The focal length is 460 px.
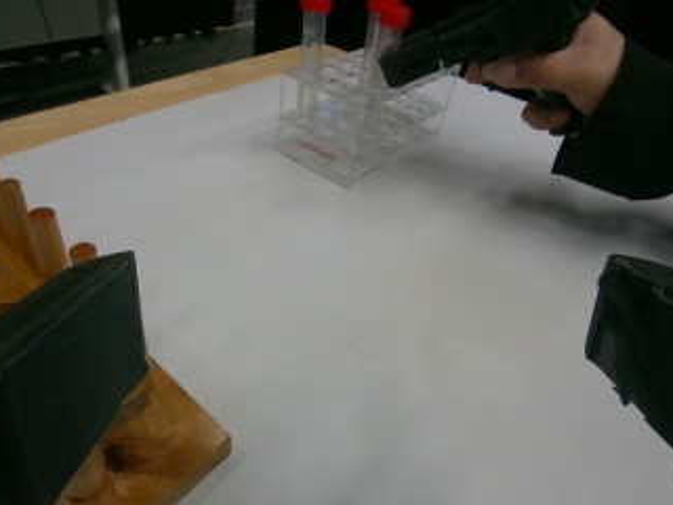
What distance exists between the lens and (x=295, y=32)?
4.947ft

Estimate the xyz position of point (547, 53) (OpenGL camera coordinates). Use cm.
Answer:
(13.7, 12.9, -29.9)

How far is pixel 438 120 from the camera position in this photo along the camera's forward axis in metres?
0.488

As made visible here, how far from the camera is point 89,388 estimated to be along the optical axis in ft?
0.234

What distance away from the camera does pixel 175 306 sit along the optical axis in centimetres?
25.4

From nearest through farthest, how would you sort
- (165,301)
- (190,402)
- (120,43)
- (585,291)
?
(190,402) → (165,301) → (585,291) → (120,43)

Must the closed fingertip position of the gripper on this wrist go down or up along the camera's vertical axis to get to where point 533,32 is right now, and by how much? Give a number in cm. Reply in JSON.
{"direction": "up", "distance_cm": 14.3}

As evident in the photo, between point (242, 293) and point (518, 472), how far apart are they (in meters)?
0.169

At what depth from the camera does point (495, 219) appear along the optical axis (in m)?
0.367

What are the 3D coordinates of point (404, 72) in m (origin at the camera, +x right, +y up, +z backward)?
(0.048, 0.128, -0.326)

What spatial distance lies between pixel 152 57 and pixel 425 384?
2315mm

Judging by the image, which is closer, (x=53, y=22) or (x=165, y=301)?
(x=165, y=301)

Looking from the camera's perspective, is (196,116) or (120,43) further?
(120,43)

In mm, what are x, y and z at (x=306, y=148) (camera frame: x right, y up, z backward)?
(-26, 87, -384)

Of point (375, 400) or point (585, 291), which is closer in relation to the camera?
point (375, 400)

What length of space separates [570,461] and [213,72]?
1.790 ft

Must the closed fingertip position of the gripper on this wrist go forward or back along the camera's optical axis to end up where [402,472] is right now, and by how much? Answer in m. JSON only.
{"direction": "forward", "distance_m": 0.088}

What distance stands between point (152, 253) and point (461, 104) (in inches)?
16.09

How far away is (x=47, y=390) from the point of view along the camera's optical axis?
0.201 ft

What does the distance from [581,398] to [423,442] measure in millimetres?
95

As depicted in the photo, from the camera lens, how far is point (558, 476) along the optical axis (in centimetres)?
21.0

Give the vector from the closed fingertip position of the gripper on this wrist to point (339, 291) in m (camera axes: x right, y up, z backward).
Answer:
(-0.004, -0.016, -0.168)

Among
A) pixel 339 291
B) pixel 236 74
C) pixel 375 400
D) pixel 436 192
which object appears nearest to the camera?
pixel 375 400

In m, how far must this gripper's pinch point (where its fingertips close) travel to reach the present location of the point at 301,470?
0.121

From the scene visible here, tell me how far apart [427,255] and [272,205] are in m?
0.119

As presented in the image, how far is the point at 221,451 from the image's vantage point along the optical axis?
0.618 ft

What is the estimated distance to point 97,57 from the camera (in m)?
2.009
